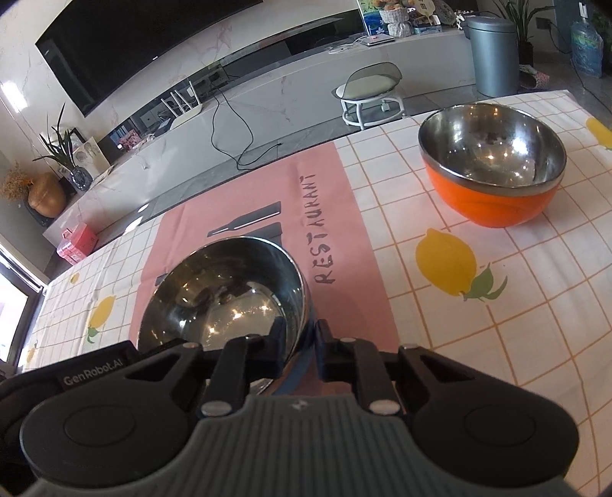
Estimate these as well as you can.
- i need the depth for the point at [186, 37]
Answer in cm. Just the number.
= 97.5
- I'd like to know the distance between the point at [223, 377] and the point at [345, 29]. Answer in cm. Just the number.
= 161.8
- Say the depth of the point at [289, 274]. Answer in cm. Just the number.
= 16.4
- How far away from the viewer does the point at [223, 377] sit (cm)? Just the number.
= 6.9
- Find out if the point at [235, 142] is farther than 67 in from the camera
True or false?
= False
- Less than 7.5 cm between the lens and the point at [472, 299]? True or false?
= False
